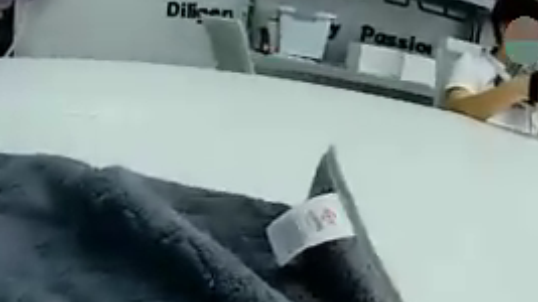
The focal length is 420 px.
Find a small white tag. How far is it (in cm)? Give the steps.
Position in the image: (321, 220)
Edge pixels: (271, 243), (345, 211)
Size in pixels = sqrt((345 - 271)^2 + (243 - 211)^2) = 81 px
True size: about 4.6 cm
Distance from the camera = focal length * true size / size in pixels = 420 * 4.6 / 81 = 23.9 cm
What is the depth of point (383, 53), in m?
2.032
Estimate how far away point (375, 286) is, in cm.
21.1
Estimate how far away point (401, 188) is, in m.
0.433
